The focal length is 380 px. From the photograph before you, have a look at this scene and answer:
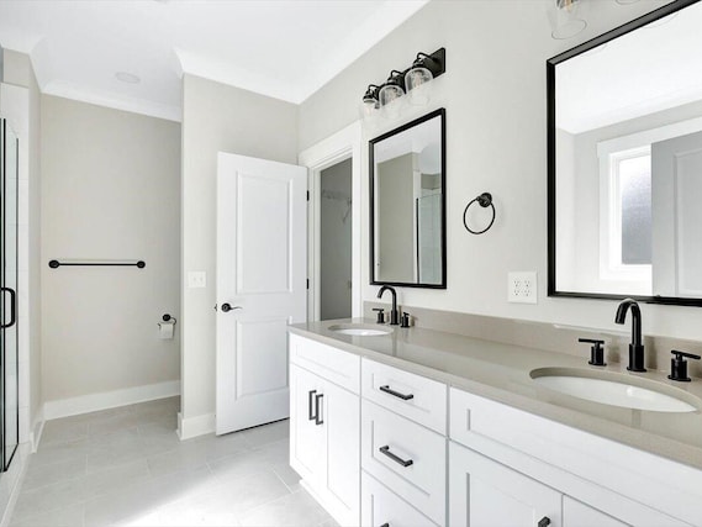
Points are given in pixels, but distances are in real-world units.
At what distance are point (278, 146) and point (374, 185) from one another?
118cm

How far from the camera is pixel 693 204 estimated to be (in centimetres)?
105

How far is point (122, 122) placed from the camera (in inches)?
132

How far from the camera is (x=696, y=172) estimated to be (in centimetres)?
104

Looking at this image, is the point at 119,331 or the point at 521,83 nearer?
the point at 521,83

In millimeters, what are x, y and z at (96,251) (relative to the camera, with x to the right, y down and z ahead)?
(-2110, -103, 3246)

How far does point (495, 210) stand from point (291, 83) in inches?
87.5

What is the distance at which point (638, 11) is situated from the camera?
1.16 m

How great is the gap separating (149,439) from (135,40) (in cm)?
265

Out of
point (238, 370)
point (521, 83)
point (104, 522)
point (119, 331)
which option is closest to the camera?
point (521, 83)

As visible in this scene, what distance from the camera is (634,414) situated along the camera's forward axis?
762 millimetres

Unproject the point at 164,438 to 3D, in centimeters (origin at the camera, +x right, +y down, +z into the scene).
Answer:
(-128, 121, 267)

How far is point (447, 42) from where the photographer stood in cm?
184

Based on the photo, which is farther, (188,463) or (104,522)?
(188,463)

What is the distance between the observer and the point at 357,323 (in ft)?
7.10

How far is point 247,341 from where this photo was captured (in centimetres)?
277

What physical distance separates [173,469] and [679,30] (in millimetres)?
2980

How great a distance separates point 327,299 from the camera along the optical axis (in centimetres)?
403

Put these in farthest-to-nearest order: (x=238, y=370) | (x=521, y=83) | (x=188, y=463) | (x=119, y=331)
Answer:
(x=119, y=331) → (x=238, y=370) → (x=188, y=463) → (x=521, y=83)

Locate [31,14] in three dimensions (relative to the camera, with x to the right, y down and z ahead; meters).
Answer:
(-1.85, -1.44, 2.27)

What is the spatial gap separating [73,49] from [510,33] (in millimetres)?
2782

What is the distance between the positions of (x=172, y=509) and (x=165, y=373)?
1.86 metres

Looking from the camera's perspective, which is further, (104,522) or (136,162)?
(136,162)
